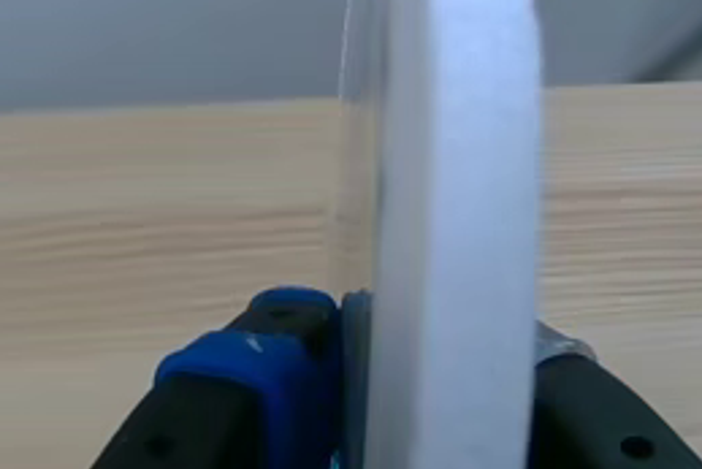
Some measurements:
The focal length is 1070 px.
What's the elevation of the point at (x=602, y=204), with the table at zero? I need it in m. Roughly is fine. 0.00
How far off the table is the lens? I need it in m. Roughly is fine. 0.26
